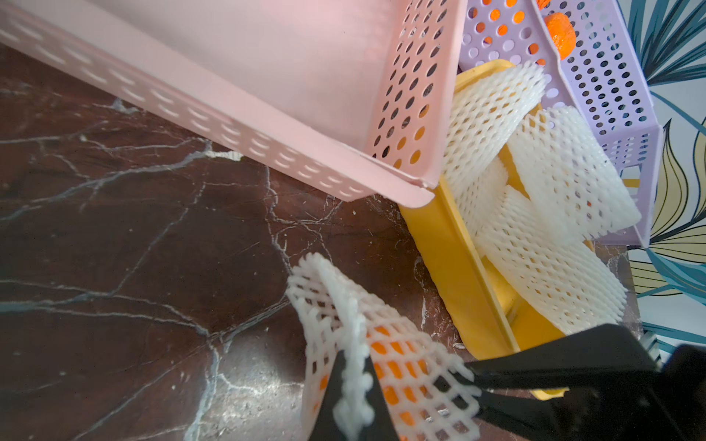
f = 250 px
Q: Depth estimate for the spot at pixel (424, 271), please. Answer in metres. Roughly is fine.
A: about 0.23 metres
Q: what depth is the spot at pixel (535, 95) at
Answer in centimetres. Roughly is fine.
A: about 18 centimetres
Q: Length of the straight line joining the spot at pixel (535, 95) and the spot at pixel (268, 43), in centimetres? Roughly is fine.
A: about 20 centimetres
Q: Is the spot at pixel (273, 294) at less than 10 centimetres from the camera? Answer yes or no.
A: no
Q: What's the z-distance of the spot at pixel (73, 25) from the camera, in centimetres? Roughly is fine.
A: about 7 centimetres
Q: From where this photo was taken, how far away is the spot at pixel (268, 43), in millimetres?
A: about 175 millimetres
